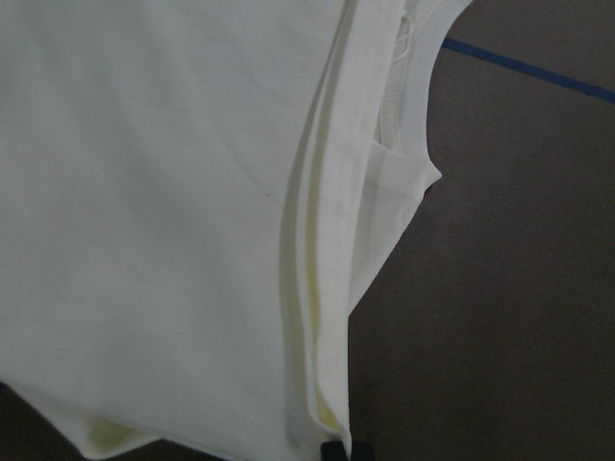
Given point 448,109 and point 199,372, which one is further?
point 448,109

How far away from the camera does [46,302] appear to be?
19.7cm

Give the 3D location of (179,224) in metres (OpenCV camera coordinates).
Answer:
(-0.064, -0.002, 0.219)

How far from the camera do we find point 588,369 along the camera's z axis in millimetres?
219

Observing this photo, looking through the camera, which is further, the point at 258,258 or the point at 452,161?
the point at 452,161

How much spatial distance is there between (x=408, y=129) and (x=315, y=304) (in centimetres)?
12.6

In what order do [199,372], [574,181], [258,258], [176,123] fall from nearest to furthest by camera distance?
[199,372] < [258,258] < [176,123] < [574,181]

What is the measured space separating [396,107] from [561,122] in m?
0.110

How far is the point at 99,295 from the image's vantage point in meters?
0.201

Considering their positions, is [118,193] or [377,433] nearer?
[377,433]

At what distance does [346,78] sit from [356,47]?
0.98 inches

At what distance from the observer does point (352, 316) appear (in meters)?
0.215

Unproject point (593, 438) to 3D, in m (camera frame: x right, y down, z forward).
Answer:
(0.133, 0.098, 0.206)

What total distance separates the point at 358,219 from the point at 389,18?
14.8cm

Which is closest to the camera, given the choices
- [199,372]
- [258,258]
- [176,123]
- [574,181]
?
[199,372]

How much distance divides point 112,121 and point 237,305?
12.2 cm

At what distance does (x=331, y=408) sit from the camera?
171mm

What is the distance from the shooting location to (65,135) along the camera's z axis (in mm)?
232

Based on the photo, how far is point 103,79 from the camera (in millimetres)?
249

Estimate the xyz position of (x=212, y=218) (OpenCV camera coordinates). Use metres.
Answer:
(-0.048, -0.005, 0.222)

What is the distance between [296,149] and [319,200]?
39mm

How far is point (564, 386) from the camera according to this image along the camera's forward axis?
0.214 metres

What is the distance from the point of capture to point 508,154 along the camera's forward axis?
268 millimetres
